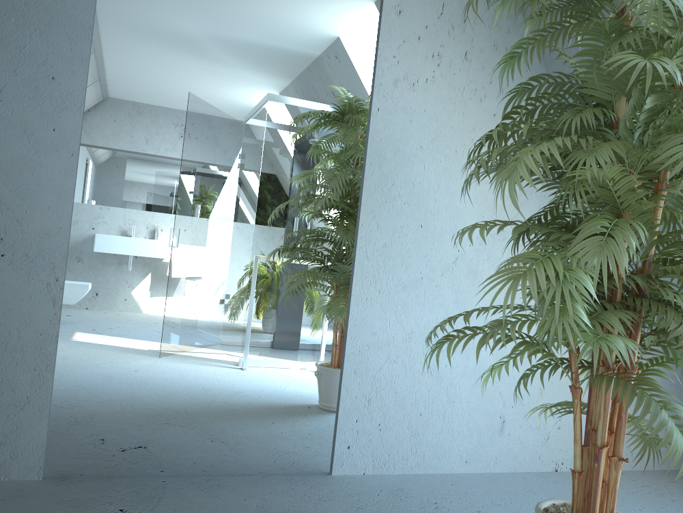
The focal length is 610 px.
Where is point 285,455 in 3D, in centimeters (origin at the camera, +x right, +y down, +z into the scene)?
(-23, 81, 247)

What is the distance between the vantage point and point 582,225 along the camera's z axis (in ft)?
4.80

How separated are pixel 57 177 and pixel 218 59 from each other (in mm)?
745

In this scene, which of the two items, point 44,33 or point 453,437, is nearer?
point 44,33

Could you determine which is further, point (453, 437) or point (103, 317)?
point (453, 437)

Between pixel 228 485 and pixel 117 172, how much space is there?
124cm

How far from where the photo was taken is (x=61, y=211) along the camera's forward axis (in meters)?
2.16

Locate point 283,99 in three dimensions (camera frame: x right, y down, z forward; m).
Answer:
(-0.23, -0.63, 2.43)

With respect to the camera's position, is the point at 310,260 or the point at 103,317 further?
the point at 310,260

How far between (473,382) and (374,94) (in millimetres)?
1346

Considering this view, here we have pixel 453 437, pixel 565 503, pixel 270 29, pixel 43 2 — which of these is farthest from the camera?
pixel 453 437

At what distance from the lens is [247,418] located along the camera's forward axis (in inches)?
95.2

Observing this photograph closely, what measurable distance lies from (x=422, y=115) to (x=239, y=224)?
92cm

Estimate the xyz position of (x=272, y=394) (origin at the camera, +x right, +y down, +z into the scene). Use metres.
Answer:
(-0.28, 0.56, 2.45)

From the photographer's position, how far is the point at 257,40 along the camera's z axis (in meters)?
2.38

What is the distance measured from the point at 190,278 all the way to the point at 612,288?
1.49 meters

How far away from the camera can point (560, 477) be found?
9.26 ft

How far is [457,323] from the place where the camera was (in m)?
2.70

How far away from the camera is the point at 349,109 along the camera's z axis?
2.52 meters

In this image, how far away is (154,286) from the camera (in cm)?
228

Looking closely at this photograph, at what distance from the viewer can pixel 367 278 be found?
2.55m

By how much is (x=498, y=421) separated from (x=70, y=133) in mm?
2165

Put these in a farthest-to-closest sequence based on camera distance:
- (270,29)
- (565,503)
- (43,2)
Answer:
(270,29)
(43,2)
(565,503)
